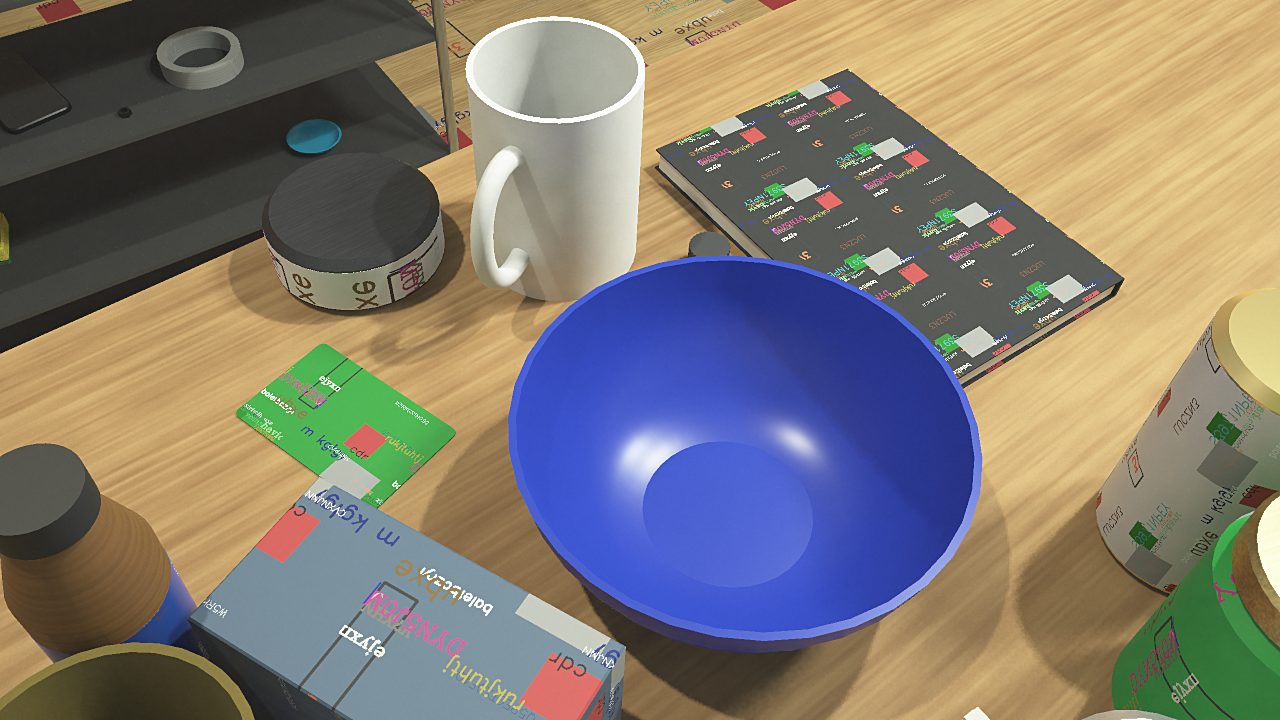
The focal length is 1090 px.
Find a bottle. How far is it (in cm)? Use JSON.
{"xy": [83, 561], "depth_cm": 30.9}
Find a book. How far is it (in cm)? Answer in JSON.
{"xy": [890, 219], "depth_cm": 57.2}
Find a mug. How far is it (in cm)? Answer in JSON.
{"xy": [555, 162], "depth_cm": 47.6}
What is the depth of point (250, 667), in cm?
34.5
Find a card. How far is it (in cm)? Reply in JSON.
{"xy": [346, 425], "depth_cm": 48.9}
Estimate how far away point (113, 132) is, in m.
1.257
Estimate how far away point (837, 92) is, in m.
0.641
